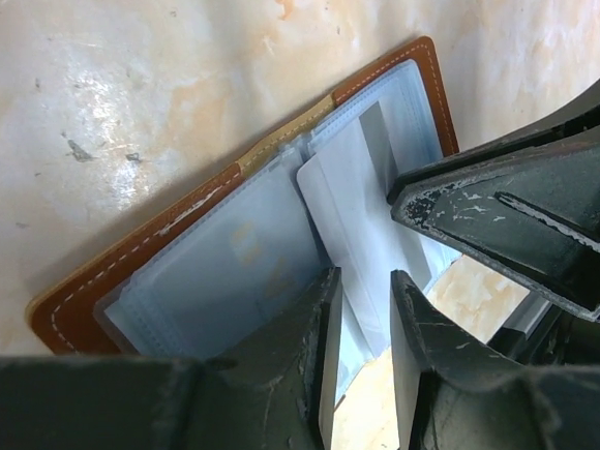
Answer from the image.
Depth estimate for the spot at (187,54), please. Its depth is about 11.3 centimeters.
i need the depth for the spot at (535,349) 33.5 centimeters from the camera.
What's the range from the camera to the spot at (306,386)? 8.7 centimeters from the camera.
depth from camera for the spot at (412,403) 9.3 centimeters, roughly.
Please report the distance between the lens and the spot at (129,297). I'd estimate 11.0 centimeters.
